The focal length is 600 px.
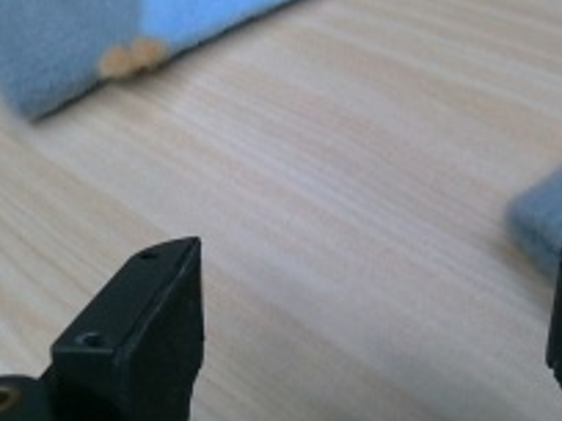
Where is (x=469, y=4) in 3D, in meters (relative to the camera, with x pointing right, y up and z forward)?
(0.059, 0.064, 0.184)

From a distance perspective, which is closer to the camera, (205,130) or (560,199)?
(560,199)

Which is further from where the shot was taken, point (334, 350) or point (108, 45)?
point (108, 45)

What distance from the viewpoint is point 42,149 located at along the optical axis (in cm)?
17.9

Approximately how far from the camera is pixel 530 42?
17.2 centimetres

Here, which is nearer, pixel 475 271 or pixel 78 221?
pixel 475 271

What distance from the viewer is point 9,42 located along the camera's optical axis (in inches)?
7.08

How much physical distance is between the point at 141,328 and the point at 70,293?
0.088 metres

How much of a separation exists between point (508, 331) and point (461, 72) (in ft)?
0.256

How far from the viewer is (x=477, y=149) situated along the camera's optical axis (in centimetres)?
15.6

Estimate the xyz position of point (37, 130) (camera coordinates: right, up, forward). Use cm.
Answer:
(-7.2, 2.4, 18.3)

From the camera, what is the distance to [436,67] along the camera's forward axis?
0.173 metres

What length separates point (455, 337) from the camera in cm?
13.1

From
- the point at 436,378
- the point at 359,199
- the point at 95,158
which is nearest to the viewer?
the point at 436,378

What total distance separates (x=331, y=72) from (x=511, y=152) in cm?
5.7

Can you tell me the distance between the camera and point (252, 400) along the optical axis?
0.131 meters

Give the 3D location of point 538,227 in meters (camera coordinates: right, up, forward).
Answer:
(0.057, -0.004, 0.129)

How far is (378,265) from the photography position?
0.143m

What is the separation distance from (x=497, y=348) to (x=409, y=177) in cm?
4.9

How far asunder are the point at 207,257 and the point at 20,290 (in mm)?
48

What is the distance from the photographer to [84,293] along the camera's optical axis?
152mm

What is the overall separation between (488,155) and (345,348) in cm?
6.4

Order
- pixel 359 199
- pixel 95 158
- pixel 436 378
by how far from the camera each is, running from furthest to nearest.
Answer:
pixel 95 158
pixel 359 199
pixel 436 378
